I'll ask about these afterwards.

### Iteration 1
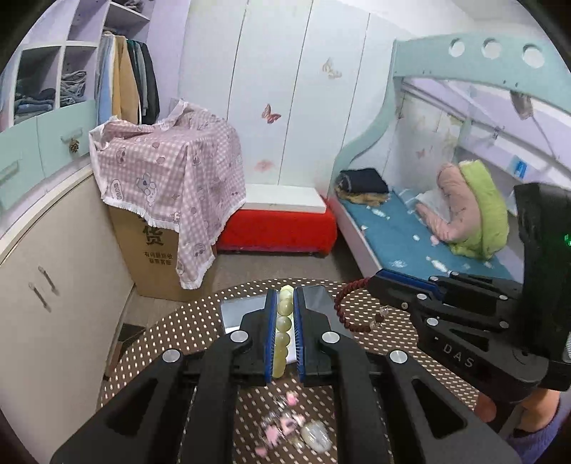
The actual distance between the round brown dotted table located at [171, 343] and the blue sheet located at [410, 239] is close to 1243 mm.
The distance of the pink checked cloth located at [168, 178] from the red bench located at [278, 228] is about 801 mm.

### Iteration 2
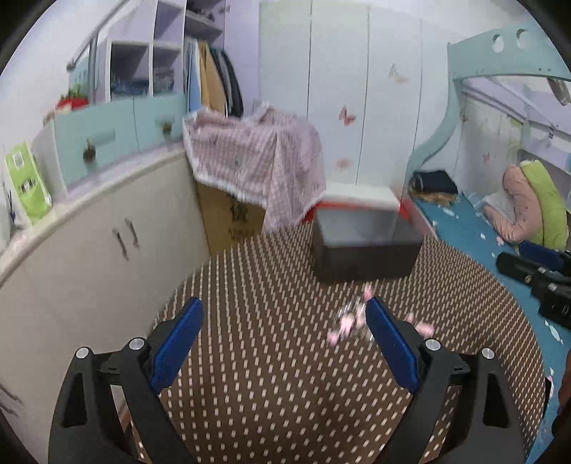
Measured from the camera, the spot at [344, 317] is 241 mm away.
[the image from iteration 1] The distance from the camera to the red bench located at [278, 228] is 1364 mm.
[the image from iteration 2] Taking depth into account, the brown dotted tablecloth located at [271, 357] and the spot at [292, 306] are 74 mm apart.
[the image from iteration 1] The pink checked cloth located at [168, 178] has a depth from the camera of 662 mm.
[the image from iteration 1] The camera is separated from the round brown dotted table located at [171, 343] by 256 mm.
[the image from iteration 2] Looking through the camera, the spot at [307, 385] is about 177 mm away.
